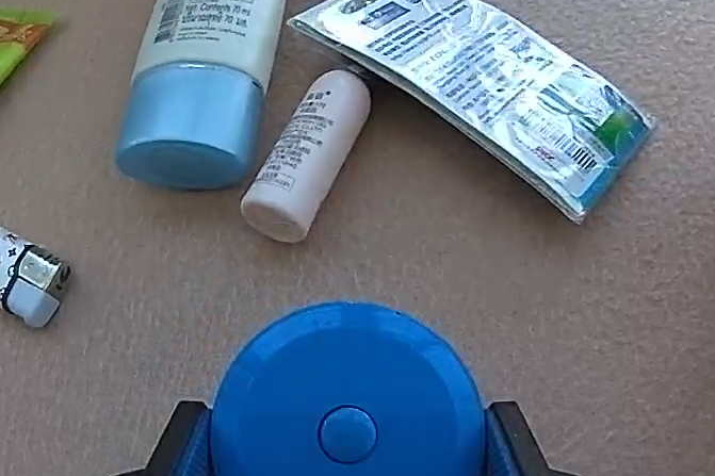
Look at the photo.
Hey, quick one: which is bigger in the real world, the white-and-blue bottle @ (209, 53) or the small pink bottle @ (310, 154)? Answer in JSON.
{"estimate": "white-and-blue bottle"}

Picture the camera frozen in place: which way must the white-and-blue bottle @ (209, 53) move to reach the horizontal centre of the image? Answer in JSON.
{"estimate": "right"}

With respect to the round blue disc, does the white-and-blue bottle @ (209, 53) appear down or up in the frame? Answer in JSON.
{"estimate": "up"}

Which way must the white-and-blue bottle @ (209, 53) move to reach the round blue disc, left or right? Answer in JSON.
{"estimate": "right"}

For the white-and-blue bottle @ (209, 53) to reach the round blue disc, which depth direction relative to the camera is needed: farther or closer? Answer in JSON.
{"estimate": "closer"}

